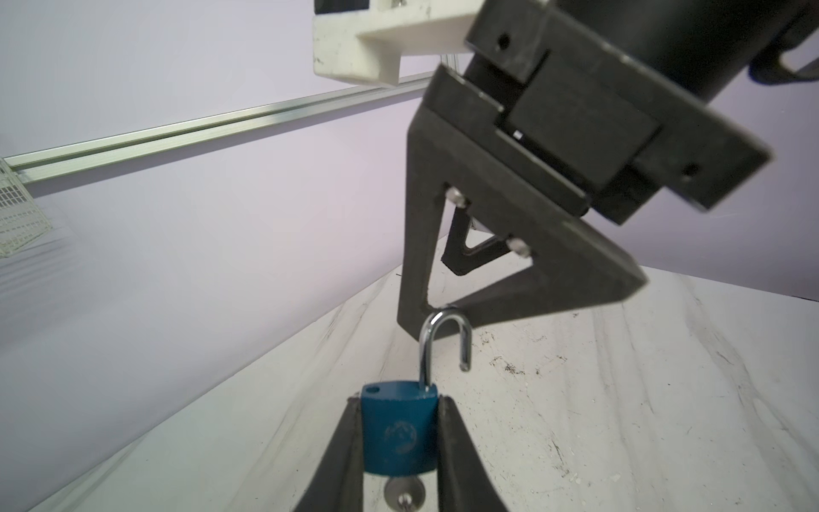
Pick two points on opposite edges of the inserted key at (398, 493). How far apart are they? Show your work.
Real size ≈ 1.2 cm
Edges: (383, 493), (425, 493)
Size in pixels = 425 − 383 = 42 px
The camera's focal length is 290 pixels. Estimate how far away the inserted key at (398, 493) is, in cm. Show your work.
Depth = focal length × real size ÷ size in pixels = 290 × 1.2 ÷ 42 = 8.3 cm
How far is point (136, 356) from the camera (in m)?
0.466
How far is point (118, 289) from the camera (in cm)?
43.6
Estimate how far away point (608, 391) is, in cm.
36.4
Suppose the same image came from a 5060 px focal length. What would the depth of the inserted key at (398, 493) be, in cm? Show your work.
Depth = focal length × real size ÷ size in pixels = 5060 × 1.2 ÷ 42 = 144.6 cm
